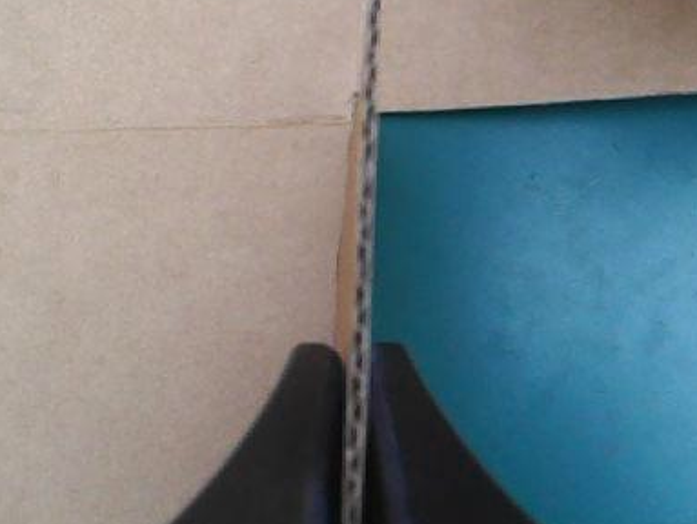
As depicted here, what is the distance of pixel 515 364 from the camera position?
0.565 ft

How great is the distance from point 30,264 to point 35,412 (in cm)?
3.1

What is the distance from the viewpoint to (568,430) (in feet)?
0.552

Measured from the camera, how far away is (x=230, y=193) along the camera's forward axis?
189mm

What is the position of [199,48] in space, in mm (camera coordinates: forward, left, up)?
(196, 33, 47)

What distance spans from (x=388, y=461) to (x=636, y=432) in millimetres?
89

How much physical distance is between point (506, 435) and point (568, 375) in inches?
0.63

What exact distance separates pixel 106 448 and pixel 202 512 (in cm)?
11.0

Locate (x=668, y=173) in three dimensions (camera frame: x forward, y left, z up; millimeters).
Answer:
(170, -60, 17)

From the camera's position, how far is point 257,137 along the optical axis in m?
0.189

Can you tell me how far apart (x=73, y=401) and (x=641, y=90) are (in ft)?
0.425

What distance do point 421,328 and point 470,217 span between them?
24 mm

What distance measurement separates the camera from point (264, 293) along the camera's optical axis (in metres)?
0.183

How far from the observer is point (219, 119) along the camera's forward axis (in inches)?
7.56

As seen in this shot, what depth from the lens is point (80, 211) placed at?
19.6cm

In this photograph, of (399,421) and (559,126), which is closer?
(399,421)

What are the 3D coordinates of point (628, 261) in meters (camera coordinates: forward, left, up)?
(0.170, -0.052, 0.000)

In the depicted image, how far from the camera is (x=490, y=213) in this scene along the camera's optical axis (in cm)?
17.8

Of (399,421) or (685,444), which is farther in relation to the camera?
(685,444)

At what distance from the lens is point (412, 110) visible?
0.182 m
